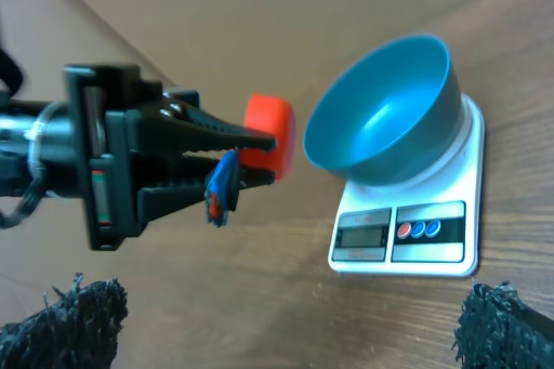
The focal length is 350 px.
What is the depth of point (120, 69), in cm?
18.3
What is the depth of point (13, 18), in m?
0.764
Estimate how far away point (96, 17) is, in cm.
86.6
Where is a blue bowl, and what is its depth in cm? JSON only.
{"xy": [384, 120], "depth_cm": 41.4}
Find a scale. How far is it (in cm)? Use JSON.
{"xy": [406, 222], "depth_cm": 33.0}
